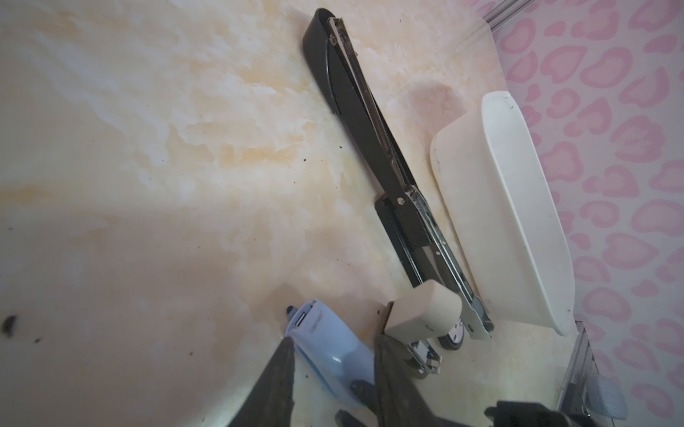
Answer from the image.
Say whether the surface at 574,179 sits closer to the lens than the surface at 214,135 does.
No
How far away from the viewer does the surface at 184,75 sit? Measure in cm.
Approx. 13.1 centimeters
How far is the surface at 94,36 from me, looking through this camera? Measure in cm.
Approx. 11.1 centimeters
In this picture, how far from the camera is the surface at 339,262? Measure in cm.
Approx. 16.9 centimeters
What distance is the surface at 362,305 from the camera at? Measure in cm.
Approx. 17.4 centimeters
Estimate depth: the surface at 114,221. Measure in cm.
Approx. 10.2 centimeters
